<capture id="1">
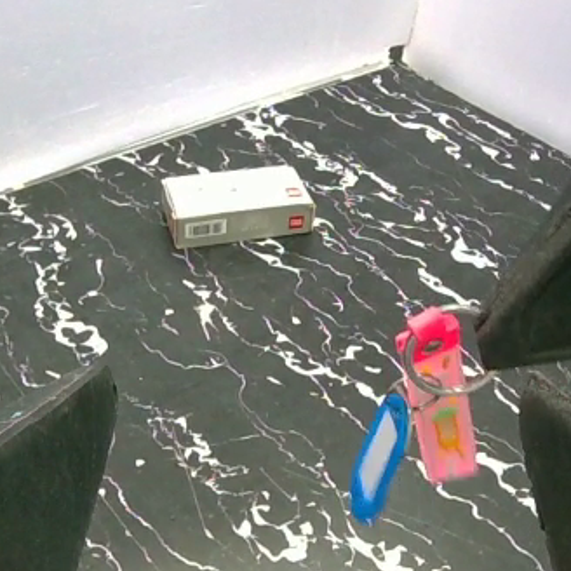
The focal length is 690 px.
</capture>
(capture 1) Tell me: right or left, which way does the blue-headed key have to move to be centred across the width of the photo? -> Left
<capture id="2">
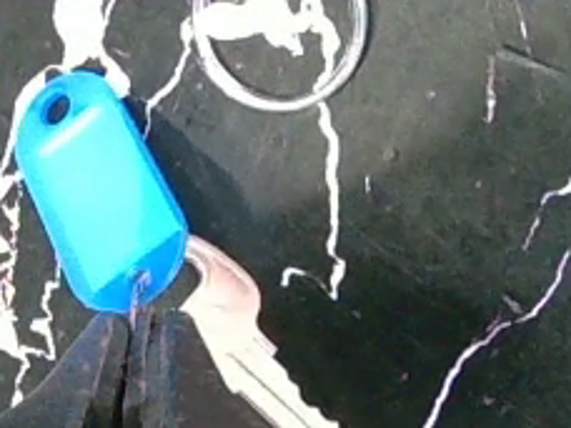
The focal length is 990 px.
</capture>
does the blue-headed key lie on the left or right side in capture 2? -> Left
